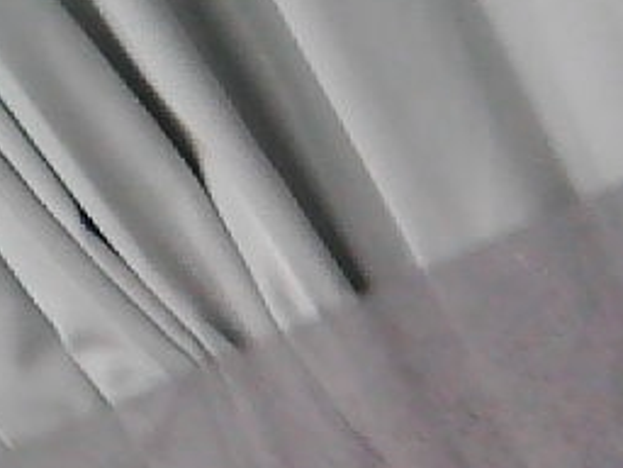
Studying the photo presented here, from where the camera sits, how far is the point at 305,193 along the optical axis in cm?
79.5

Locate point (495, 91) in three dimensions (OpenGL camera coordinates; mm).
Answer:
(116, 90, -753)

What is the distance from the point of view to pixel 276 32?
0.76m

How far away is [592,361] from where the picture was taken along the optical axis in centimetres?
53.1

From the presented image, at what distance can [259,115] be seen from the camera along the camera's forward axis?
780 mm

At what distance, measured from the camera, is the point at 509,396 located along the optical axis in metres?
0.54

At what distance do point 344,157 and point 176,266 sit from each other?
13.6 cm

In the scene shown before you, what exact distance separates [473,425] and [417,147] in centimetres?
26.0

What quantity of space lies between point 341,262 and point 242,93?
0.422 ft

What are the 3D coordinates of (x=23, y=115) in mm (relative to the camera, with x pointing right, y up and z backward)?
(-176, 72, -775)

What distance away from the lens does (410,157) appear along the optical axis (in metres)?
0.76

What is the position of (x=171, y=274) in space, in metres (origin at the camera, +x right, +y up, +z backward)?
(-0.092, -0.027, -0.811)

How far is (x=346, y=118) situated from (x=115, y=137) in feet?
0.50

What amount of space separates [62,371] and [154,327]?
0.08 m

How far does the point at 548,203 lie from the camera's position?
765 mm

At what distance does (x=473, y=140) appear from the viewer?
0.76 meters

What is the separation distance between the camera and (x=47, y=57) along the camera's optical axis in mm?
773
